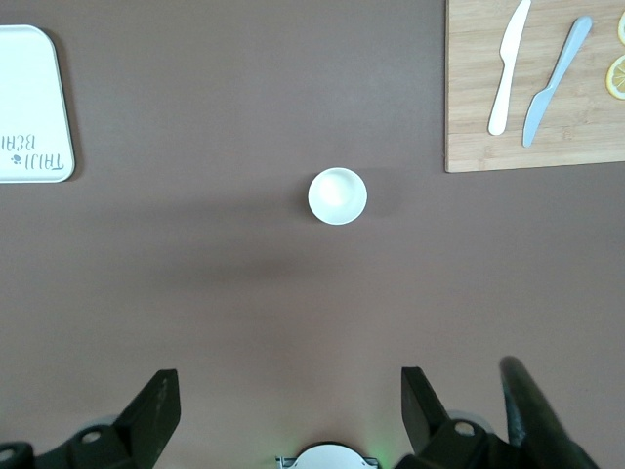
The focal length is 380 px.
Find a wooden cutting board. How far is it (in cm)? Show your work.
Position in the image: (582, 126)
Edge pixels: (446, 85), (604, 85)
Size in the image = 604 - 446 = 158 px
Real size ≈ 21.6 cm
Distance = focal length · real size / size in the image = 380 · 21.6 / 158 = 51.9 cm
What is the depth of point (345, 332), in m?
0.635
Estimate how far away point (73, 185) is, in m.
0.591
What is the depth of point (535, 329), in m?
0.620
